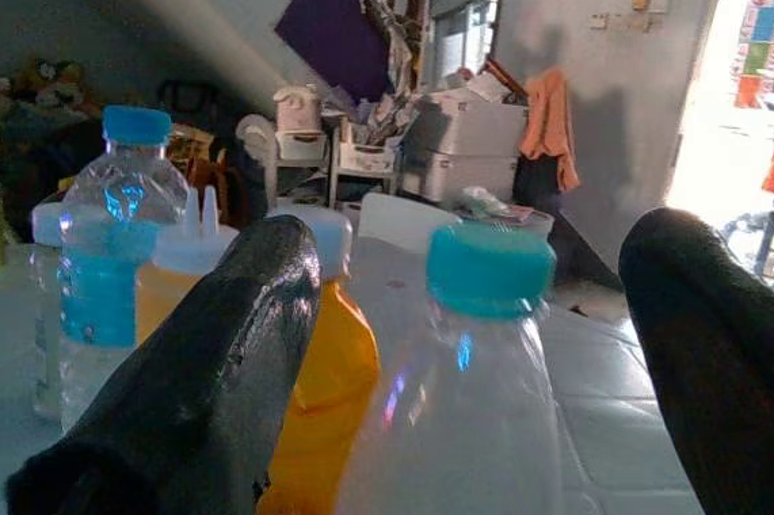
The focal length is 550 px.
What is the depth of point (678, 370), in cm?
7.7
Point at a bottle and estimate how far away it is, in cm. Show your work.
Position in the image: (129, 194)
Edges: (61, 376), (157, 111)
Span in the image = √((157 − 61)² + (376 − 111)²) = 282 px
Real span ≈ 15.1 cm
Distance from the camera = focal length × real span ÷ span in the image = 550 × 15.1 ÷ 282 = 29.5 cm
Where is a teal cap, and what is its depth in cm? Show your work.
Position in the image: (490, 271)
Edges: (480, 316), (498, 228)
Span in the image = √((498 − 480)² + (316 − 228)²) = 90 px
Real span ≈ 2.1 cm
Distance from the camera = focal length × real span ÷ span in the image = 550 × 2.1 ÷ 90 = 12.8 cm
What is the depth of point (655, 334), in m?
0.08
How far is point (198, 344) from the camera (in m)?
0.06
